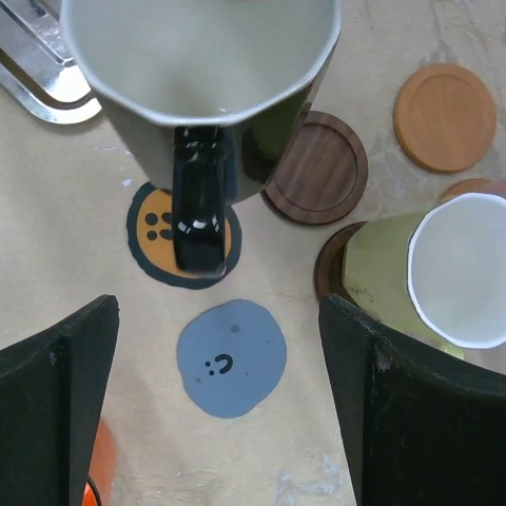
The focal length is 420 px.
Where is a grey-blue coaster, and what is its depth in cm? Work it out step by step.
Pixel: (231, 350)
Endpoints: (187, 391), (276, 324)
Apparent size = sqrt((276 - 187)^2 + (391 - 324)^2) = 111 px
True size: about 8.5 cm
Depth = focal length * true size / apparent size = 420 * 8.5 / 111 = 32.2 cm
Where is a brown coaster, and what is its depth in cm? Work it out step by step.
Pixel: (315, 187)
Endpoints: (296, 221), (350, 127)
Apparent size = sqrt((350 - 296)^2 + (221 - 127)^2) = 108 px
True size: about 8.8 cm
Depth = focal length * true size / apparent size = 420 * 8.8 / 108 = 34.2 cm
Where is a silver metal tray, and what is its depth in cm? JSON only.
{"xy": [11, 37], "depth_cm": 30.1}
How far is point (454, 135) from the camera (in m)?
0.338
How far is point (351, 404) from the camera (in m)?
0.113
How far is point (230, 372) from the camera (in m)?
0.317
